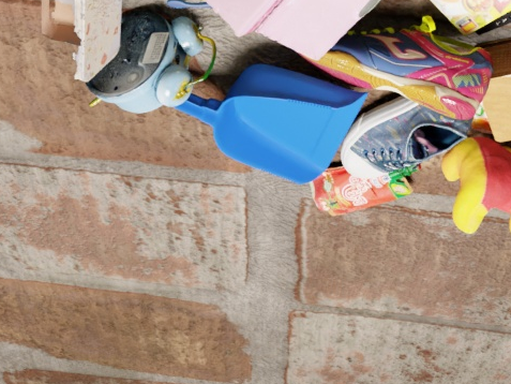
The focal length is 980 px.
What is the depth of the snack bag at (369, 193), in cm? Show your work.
Opposite edges: (311, 184), (415, 169)
Physical span parallel to the image plane ≈ 14.3 cm
Span in the image = sqrt((415 - 311)^2 + (184 - 169)^2) = 105 px
Distance = focal length * physical span / span in the image = 980 * 14.3 / 105 = 133.5 cm
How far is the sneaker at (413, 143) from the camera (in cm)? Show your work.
Opposite edges: (349, 173), (469, 119)
Physical span parallel to the image plane ≈ 16.1 cm
Span in the image = sqrt((469 - 349)^2 + (173 - 119)^2) = 132 px
Distance = focal length * physical span / span in the image = 980 * 16.1 / 132 = 119.5 cm
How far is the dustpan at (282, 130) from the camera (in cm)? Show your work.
Opposite edges: (189, 96), (340, 146)
Physical span parallel to the image plane ≈ 19.4 cm
Span in the image = sqrt((340 - 189)^2 + (146 - 96)^2) = 159 px
Distance = focal length * physical span / span in the image = 980 * 19.4 / 159 = 119.6 cm
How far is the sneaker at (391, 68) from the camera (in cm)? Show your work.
Opposite edges: (308, 60), (475, 116)
Physical span parallel to the image plane ≈ 19.9 cm
Span in the image = sqrt((475 - 308)^2 + (116 - 60)^2) = 176 px
Distance = focal length * physical span / span in the image = 980 * 19.9 / 176 = 110.8 cm
